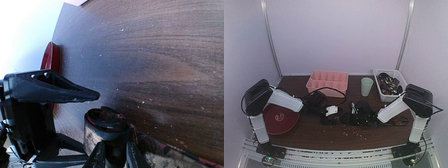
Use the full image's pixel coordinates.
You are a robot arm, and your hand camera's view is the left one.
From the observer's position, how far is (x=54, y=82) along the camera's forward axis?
12.4 centimetres

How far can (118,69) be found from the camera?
0.13m

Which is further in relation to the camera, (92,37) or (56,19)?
(56,19)

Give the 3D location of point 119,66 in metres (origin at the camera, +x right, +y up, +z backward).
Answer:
(0.007, 0.018, -0.131)

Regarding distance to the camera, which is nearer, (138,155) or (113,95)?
(138,155)

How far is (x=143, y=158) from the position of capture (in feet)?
0.21

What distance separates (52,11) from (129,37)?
2.121ft

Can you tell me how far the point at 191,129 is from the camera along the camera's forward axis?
68 millimetres

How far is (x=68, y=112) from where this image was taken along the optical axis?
233mm

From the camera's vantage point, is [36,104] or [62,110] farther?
[62,110]

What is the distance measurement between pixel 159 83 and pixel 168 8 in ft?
0.24

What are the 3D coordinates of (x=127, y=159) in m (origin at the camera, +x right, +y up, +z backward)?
(0.011, -0.057, -0.075)

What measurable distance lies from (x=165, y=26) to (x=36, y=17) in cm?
67.9

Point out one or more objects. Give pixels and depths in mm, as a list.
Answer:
- coil (104, 131): 87 mm

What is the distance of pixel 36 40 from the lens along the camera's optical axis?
50.8cm

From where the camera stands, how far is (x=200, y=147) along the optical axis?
60 millimetres

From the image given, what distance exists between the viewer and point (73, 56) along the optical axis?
24.1cm

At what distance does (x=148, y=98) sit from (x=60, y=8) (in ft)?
2.37
